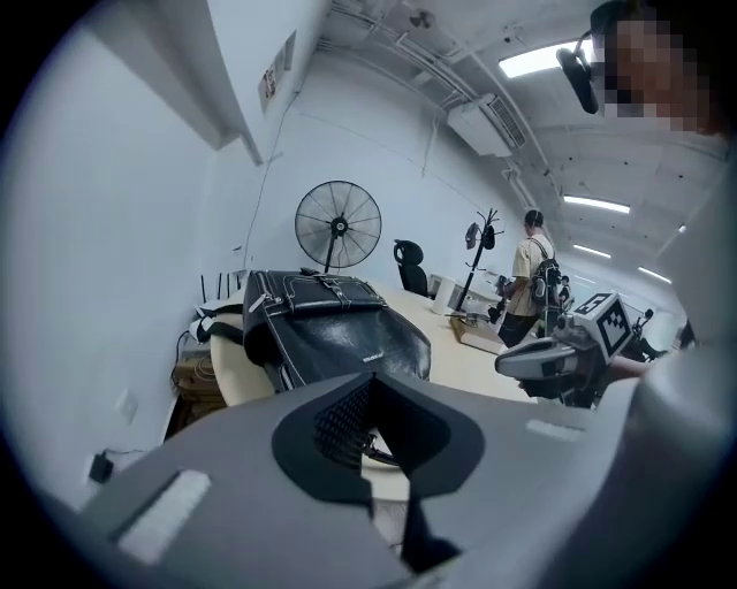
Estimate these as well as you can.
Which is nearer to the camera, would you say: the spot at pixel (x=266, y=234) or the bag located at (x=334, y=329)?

bag located at (x=334, y=329)

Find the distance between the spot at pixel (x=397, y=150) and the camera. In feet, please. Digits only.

5.4

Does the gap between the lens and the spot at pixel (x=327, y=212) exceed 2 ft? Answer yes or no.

Yes.

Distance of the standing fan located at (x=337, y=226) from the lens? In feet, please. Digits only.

4.8

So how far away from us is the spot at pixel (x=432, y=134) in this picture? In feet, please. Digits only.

5.6

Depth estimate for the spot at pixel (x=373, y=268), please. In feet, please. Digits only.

6.6

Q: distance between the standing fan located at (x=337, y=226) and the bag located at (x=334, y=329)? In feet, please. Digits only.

4.5

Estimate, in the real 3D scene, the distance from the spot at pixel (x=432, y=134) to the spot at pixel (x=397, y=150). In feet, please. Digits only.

2.1

